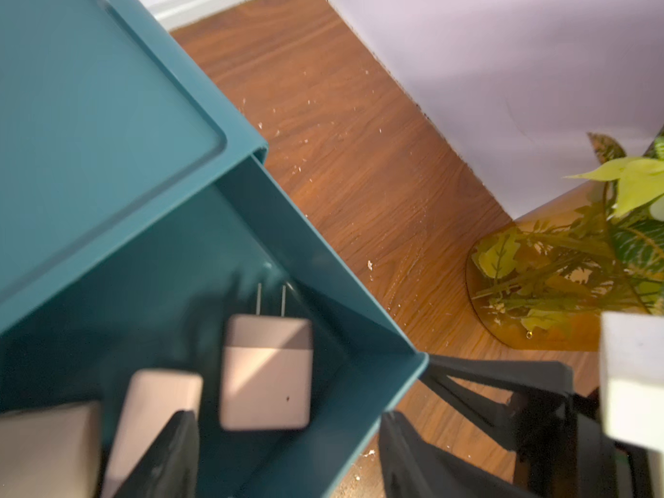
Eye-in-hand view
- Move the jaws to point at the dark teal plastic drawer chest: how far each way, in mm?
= left by 71 and up by 46
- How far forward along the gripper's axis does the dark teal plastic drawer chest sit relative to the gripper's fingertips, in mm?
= 27
